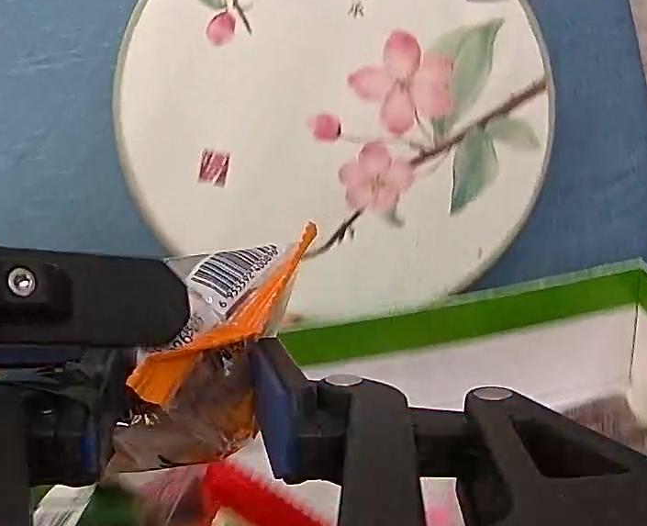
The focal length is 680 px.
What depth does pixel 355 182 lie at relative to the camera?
30.5 cm

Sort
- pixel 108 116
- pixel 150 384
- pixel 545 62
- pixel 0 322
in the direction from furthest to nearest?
pixel 108 116 > pixel 545 62 > pixel 150 384 > pixel 0 322

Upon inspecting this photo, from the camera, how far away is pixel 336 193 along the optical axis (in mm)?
307

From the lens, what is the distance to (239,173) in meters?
0.307

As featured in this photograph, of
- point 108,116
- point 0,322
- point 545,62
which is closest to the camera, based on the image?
point 0,322

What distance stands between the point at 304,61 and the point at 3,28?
6.54 inches

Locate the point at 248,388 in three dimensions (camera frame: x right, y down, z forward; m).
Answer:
(-0.014, 0.025, 0.135)

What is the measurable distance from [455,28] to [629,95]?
102mm

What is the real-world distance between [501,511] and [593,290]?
0.855 feet

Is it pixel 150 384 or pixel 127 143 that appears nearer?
pixel 150 384

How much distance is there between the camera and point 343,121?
298 mm

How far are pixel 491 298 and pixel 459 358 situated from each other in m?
0.032

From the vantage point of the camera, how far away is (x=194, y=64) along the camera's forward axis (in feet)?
0.965

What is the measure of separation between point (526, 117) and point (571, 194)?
47 mm

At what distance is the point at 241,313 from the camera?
137mm

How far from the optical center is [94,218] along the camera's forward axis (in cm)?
32.3

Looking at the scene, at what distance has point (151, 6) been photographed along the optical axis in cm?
28.7

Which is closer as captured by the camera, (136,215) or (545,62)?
(545,62)

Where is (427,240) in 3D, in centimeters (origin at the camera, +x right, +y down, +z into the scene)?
(4.7, -1.0, 31.0)

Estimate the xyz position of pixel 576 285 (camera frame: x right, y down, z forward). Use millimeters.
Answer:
(120, 13, 309)

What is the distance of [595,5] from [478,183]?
114mm

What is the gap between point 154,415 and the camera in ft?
0.428
